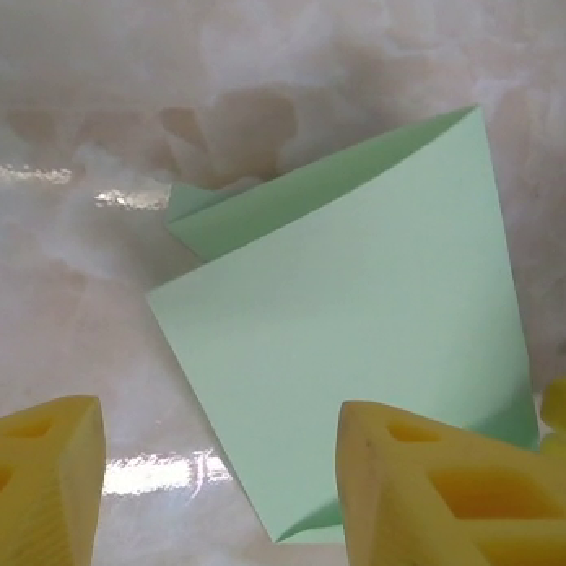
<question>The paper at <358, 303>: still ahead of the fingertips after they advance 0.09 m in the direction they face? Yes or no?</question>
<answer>No.</answer>
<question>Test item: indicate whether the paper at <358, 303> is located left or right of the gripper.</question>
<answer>Right.</answer>
